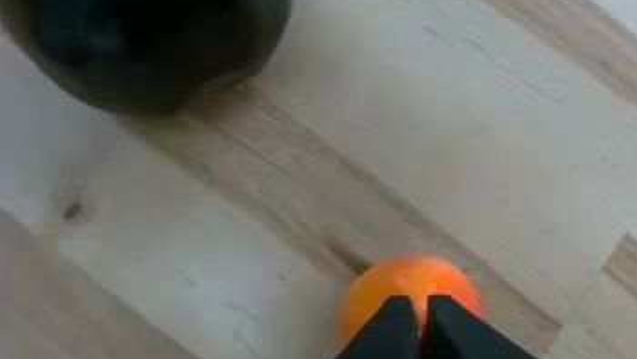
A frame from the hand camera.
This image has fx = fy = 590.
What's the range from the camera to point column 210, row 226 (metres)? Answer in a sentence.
Point column 210, row 226 appears at a camera distance of 0.143 m.

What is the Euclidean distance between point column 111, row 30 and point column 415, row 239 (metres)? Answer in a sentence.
The real-world distance between point column 111, row 30 and point column 415, row 239 is approximately 0.078 m.

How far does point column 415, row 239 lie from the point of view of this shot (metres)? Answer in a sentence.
The depth of point column 415, row 239 is 0.141 m.

